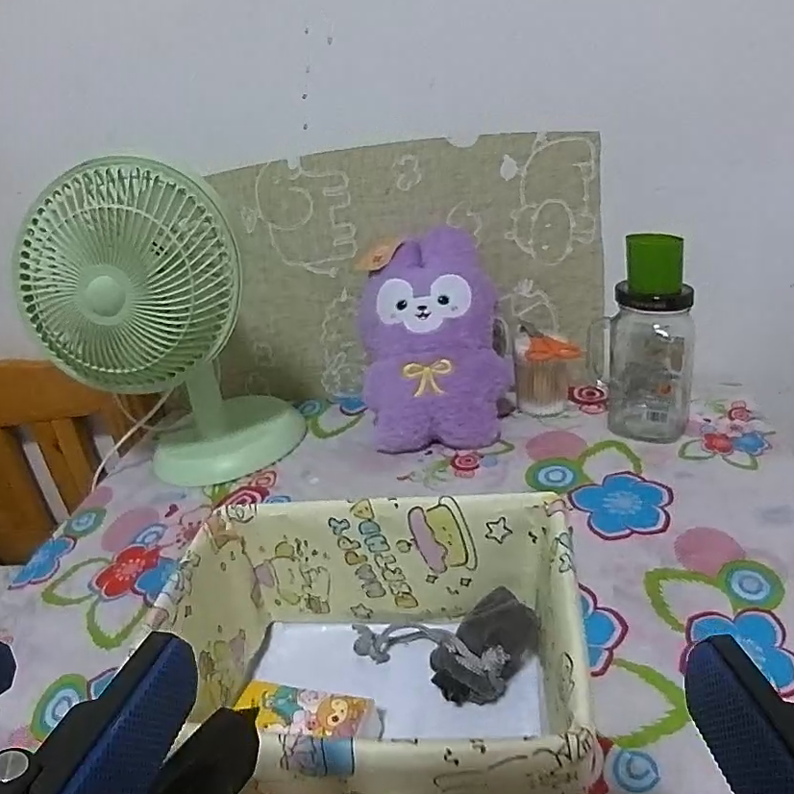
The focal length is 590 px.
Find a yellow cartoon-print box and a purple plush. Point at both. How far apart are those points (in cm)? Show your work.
Yellow cartoon-print box: at (444, 783), depth ≈ 19.1 cm
Purple plush: at (431, 341), depth ≈ 53.0 cm
Gap across the image ≈ 22.9 cm
Depth gap = 53.0 − 19.1 = 33.9 cm
Distance = √(gap across the image² + depth gap²) = √(22.9² + 33.9²) = 40.9 cm
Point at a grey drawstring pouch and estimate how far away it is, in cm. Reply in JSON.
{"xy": [483, 648], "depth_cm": 28.0}
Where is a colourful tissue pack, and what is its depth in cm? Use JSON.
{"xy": [313, 710], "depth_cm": 27.3}
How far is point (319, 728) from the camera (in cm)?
26.5
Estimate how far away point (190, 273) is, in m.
0.418
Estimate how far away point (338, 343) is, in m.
0.663
